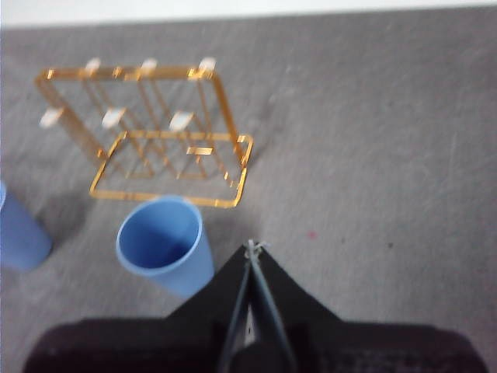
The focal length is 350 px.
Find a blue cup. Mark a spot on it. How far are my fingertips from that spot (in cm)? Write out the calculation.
Where the fingertips would meet: pixel (257, 269), depth ≈ 12.3 cm
Blue cup: pixel (161, 242), depth ≈ 39.9 cm
Ahead = object depth - fingertip depth = 39.9 - 12.3 = 27.6 cm
Right of the fingertips ≈ -10.8 cm
Down from the fingertips ≈ 3.6 cm
Distance = √(ahead² + right² + down²) = √(27.6² + (-10.8)² + 3.6²) = 29.9 cm
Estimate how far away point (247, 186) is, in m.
0.49
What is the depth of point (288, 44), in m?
0.67
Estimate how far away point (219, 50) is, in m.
0.70
